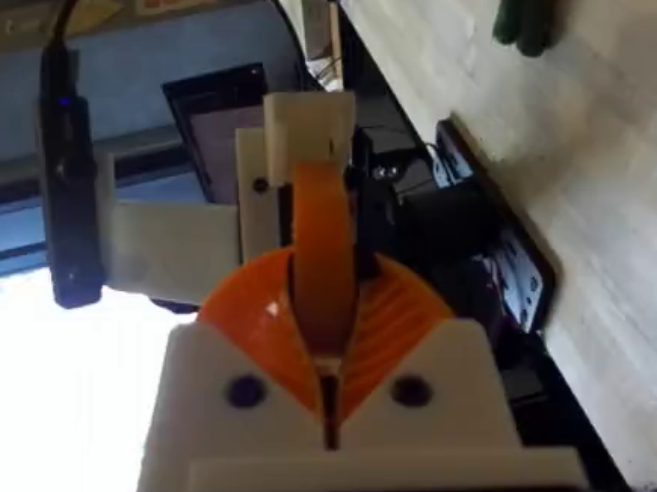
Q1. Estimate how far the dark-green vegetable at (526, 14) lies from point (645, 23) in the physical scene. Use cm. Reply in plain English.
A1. The real-world distance between point (645, 23) and the dark-green vegetable at (526, 14) is approximately 7.1 cm.

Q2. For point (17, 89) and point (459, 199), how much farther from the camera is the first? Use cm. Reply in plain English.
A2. Subtracting the depth of point (459, 199) from that of point (17, 89) gives 256.7 cm.

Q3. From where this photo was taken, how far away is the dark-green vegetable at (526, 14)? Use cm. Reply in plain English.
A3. Looking through the camera, the dark-green vegetable at (526, 14) is about 31.7 cm away.

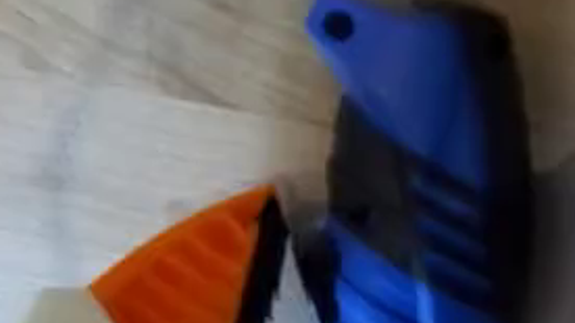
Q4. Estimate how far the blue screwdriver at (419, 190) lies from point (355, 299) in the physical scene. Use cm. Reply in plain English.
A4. The real-world distance between point (355, 299) and the blue screwdriver at (419, 190) is approximately 3.1 cm.

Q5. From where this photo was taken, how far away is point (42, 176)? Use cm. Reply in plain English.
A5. Looking through the camera, point (42, 176) is about 22.3 cm away.

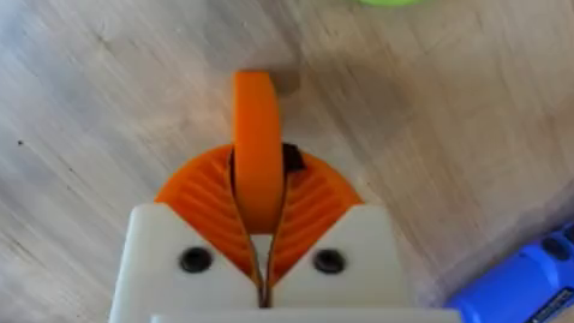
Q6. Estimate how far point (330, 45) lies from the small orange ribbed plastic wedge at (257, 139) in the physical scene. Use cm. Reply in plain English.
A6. The real-world distance between the small orange ribbed plastic wedge at (257, 139) and point (330, 45) is approximately 8.1 cm.

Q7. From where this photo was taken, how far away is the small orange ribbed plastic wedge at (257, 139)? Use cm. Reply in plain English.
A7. Looking through the camera, the small orange ribbed plastic wedge at (257, 139) is about 18.1 cm away.

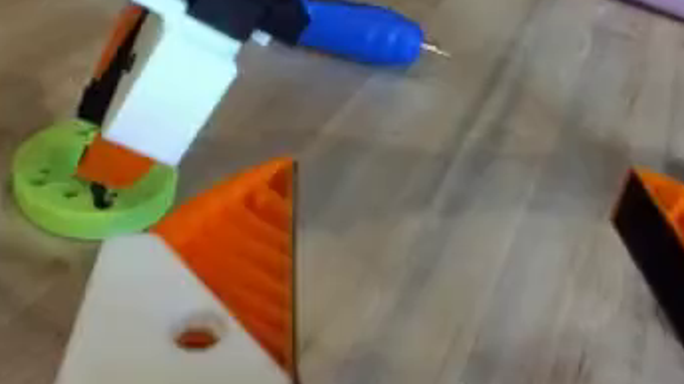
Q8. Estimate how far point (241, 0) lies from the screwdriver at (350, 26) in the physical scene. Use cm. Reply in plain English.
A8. The real-world distance between the screwdriver at (350, 26) and point (241, 0) is approximately 29.1 cm.

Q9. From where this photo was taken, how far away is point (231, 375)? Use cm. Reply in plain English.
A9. Looking through the camera, point (231, 375) is about 9.9 cm away.

